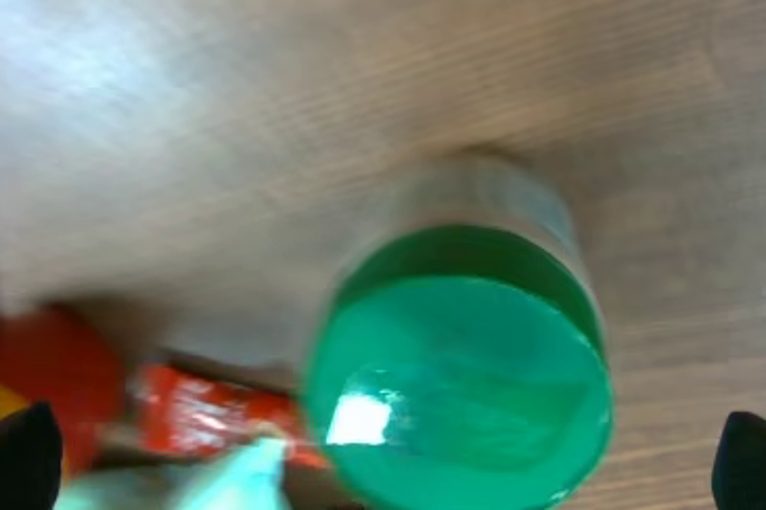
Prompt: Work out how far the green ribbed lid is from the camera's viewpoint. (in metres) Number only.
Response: 0.140

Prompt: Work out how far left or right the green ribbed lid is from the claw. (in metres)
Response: right 0.014

